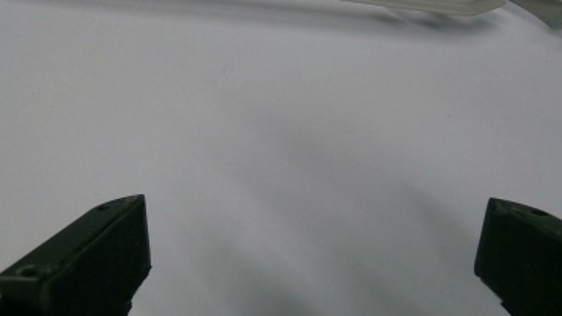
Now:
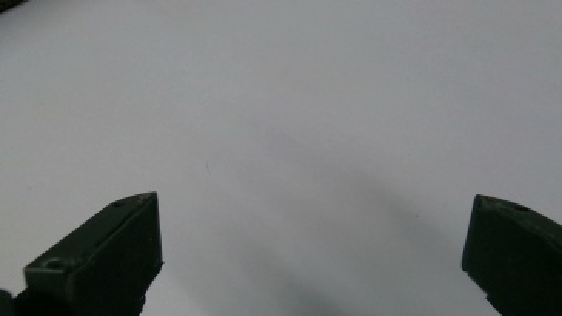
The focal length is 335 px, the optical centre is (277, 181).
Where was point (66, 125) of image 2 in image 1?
[70, 36]
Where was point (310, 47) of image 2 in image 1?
out of view
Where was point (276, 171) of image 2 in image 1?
[296, 75]
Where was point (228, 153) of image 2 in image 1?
[244, 59]
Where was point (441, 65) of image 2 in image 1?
out of view
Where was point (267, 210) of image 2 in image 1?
[287, 110]
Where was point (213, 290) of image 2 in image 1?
[232, 185]
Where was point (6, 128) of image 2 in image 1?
[6, 40]
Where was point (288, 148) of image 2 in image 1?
[308, 54]
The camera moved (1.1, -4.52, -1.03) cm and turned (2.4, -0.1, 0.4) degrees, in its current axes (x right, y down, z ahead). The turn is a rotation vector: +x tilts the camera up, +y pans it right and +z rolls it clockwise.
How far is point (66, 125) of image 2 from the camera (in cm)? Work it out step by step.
In image 1: (70, 36)
Lens distortion: small
Corrected for the turn = (70, 36) rotated by (-2.4, 0.1, -0.4) degrees = (73, 54)
Shift in y = 54 − 125 = -71 px
Pixels from centre = 54 − 181 = -127 px
Depth = (focal length × move down − pixels from centre × move ahead) / shift = (335 × (-4.52) − (-127) × (-1.03)) / (-71) = (-1514.2 − 130.81) / (-71) = -1645.01 / (-71) = 23.2 cm
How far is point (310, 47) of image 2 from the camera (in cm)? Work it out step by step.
In image 1: out of view, so can't triangulate
Estimated depth ≈ 25.3 cm
